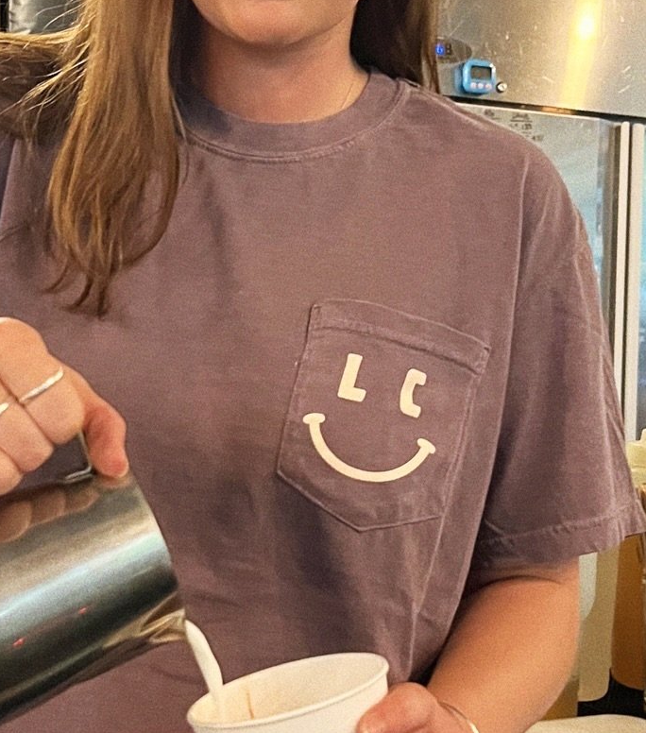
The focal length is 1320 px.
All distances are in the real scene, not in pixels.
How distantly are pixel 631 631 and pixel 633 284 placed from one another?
2.03 meters

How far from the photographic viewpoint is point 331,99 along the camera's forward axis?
96 centimetres

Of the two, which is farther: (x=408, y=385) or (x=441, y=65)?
(x=441, y=65)

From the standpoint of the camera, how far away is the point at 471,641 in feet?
3.05

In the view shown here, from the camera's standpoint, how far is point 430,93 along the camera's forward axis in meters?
1.02

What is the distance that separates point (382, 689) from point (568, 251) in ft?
1.39

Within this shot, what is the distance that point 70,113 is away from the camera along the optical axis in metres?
0.93

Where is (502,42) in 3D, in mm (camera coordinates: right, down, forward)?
(425, -768, 3162)

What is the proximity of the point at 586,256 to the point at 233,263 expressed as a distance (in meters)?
0.28

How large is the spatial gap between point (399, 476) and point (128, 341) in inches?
7.9

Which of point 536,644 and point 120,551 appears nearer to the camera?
point 120,551

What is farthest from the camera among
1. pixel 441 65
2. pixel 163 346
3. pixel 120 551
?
pixel 441 65

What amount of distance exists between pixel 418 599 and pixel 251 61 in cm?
39

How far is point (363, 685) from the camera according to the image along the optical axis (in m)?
0.64

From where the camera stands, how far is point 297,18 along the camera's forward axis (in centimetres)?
88

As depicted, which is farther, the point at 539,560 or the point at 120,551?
the point at 539,560

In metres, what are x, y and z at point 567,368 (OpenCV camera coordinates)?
(0.17, 0.00, 0.96)

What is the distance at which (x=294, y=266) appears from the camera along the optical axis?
2.93 ft

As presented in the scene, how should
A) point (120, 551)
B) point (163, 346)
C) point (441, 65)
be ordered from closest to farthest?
1. point (120, 551)
2. point (163, 346)
3. point (441, 65)

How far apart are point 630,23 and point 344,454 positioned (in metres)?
2.73

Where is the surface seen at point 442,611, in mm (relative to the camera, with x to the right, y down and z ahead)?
(83, 171, 933)

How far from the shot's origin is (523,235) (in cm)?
96

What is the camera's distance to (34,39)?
98 centimetres
